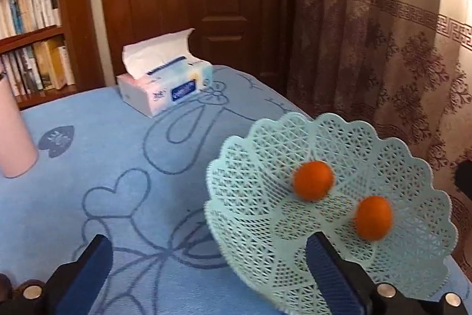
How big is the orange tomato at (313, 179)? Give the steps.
Real span ≈ 3.7 cm
Edge pixels: (313, 160), (313, 201)
Span in pixels = 201 − 160 = 41 px
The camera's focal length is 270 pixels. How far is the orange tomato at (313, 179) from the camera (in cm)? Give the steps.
Distance from the camera = focal length × real span ÷ span in pixels = 270 × 3.7 ÷ 41 = 24.4 cm
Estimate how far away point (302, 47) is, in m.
0.825
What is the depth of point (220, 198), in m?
0.201
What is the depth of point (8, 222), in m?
0.225
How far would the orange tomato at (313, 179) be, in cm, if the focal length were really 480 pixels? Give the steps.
Distance from the camera = focal length × real span ÷ span in pixels = 480 × 3.7 ÷ 41 = 43.3 cm
